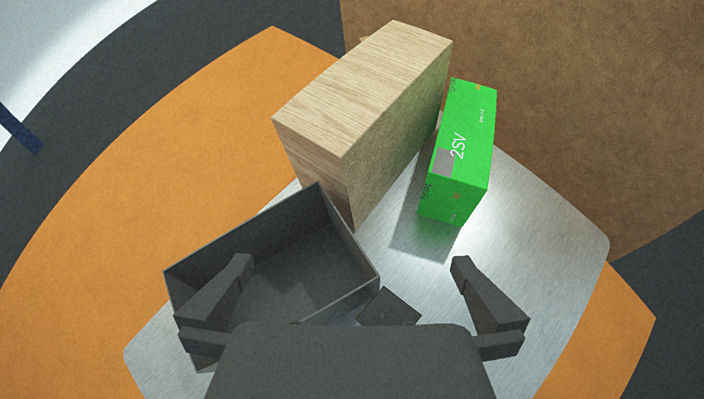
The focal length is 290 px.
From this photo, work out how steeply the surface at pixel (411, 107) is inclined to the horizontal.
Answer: ~90 degrees
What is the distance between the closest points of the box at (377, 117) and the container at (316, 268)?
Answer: ~0.4 cm
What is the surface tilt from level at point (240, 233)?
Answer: ~90 degrees
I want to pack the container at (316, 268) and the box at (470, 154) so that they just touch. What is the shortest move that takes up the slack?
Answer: ~8.5 cm
